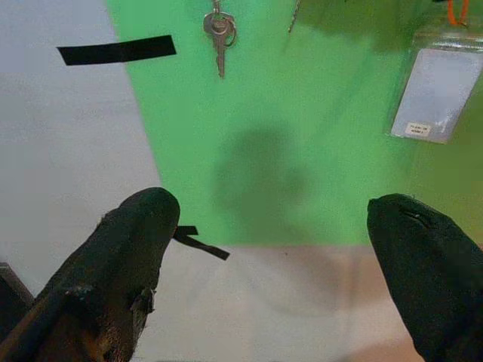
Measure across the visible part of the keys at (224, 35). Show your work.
Physical span ≈ 2.1 cm
Edges: (212, 40), (236, 32)
Span in pixels = √((236 - 212)² + (40 - 32)²) = 25 px
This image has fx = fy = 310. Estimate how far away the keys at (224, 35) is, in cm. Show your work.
Depth = focal length × physical span / span in pixels = 310 × 2.1 / 25 = 26.0 cm
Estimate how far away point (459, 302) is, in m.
0.06
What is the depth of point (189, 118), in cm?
30.5
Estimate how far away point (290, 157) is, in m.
0.32
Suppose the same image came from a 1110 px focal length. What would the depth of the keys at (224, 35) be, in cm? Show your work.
Depth = focal length × physical span / span in pixels = 1110 × 2.1 / 25 = 93.2 cm
